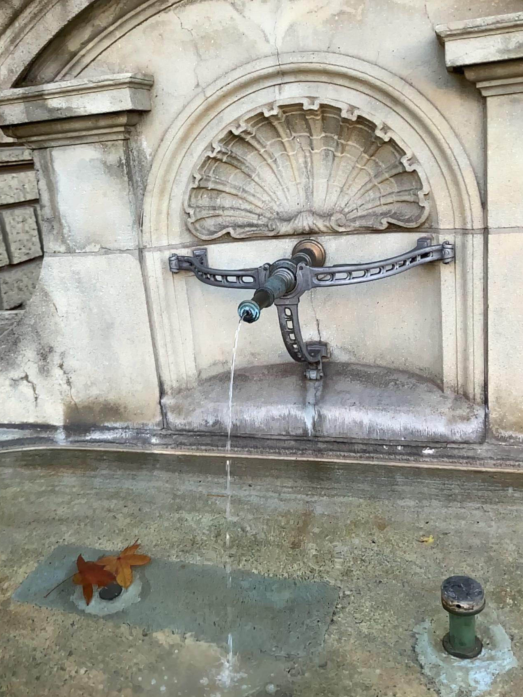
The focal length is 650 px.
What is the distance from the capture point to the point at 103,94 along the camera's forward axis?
163cm

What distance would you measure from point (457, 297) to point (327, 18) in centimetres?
74

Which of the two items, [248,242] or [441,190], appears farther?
[248,242]

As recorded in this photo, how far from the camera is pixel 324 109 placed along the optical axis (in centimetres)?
159

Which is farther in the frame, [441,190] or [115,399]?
[115,399]

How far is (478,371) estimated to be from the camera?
1666mm

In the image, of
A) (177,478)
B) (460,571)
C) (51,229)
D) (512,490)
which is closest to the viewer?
(460,571)

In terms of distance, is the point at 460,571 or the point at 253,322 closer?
the point at 460,571

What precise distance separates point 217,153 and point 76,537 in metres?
1.25

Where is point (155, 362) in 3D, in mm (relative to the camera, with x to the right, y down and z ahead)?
(-312, 40, 1928)

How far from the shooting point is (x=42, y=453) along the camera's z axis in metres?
2.13

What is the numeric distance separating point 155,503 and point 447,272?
43.8 inches

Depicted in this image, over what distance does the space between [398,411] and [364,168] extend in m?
0.65

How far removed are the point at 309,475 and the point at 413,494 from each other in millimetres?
300

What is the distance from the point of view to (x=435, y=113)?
1.51 metres

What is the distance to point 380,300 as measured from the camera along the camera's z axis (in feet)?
5.86

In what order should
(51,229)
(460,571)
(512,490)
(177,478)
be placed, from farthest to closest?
1. (177,478)
2. (51,229)
3. (512,490)
4. (460,571)

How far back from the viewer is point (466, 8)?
4.65 ft

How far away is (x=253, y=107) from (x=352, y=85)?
0.83ft

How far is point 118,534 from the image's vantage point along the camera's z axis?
204cm

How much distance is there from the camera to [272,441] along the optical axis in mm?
1886

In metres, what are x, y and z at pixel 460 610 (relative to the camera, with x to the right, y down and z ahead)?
(0.37, 0.49, 1.25)

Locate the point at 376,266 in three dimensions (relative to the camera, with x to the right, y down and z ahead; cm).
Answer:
(28, -20, 156)
